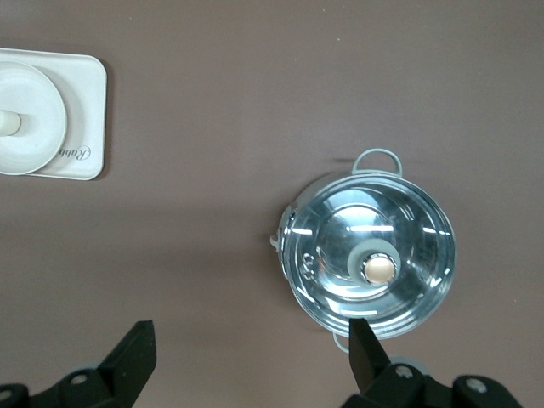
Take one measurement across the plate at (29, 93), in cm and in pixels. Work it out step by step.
Real size ≈ 18.6 cm
Edge pixels: (33, 67), (33, 171)
Apparent size = 171 - 67 = 104 px
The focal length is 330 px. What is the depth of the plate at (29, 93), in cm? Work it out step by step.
Depth = focal length * real size / apparent size = 330 * 18.6 / 104 = 59.0 cm
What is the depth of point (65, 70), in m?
0.586
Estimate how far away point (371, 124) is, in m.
0.575
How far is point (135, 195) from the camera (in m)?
0.607
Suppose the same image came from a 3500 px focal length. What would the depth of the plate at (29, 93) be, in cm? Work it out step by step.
Depth = focal length * real size / apparent size = 3500 * 18.6 / 104 = 626.0 cm
